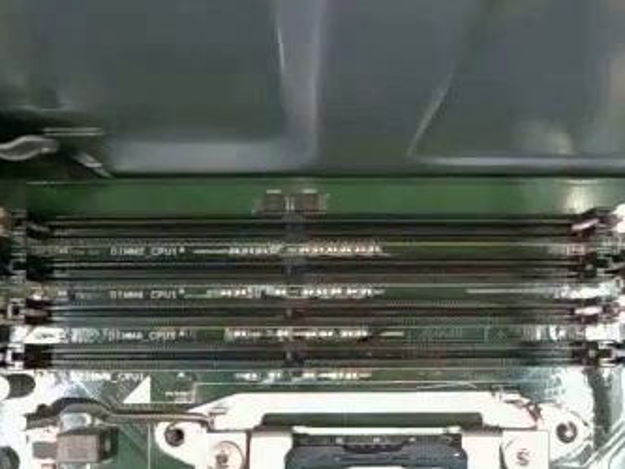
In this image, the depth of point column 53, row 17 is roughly 0.108m.
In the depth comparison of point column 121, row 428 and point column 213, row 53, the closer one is point column 213, row 53.
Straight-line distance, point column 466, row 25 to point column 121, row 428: 0.123m.
